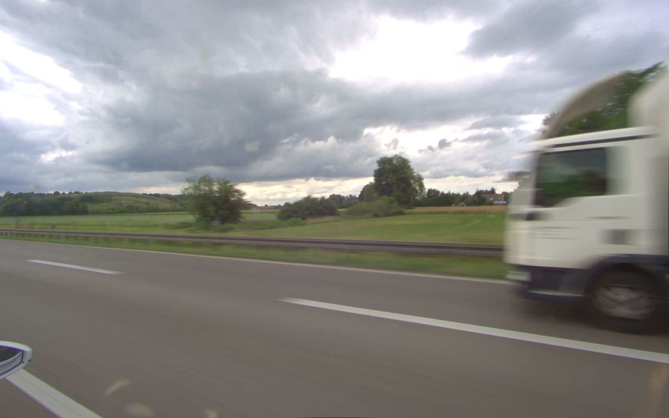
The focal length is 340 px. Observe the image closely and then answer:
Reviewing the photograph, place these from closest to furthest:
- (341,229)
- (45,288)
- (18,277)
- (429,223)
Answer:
(45,288)
(18,277)
(341,229)
(429,223)

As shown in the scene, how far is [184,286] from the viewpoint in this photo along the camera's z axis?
24.7 ft

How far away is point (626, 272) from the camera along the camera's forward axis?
13.9 feet

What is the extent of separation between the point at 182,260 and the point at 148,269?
6.84ft

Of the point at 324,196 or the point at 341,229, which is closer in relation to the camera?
the point at 341,229

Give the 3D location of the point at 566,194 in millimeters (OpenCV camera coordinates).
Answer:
(3109, -274, 4591)

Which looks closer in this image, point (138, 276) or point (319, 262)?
point (138, 276)

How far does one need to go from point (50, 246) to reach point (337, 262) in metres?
16.9

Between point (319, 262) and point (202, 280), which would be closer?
point (202, 280)

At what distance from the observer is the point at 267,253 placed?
45.0 ft

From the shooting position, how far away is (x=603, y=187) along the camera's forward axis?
14.2 ft

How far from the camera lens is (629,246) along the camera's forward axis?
4.22 meters

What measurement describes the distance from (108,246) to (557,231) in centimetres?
1958

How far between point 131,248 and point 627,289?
18068mm

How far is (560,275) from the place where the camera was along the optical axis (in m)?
4.69

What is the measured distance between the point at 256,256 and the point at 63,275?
18.1ft

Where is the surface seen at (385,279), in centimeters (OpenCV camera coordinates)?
(120, 146, 808)

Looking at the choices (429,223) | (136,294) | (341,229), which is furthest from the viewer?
(429,223)

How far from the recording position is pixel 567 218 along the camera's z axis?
4.52 m

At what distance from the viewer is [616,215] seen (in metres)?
4.27

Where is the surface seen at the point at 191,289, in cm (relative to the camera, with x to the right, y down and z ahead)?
(-298, 149, 714)

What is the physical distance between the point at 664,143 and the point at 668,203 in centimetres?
68

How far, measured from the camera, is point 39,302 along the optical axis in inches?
243
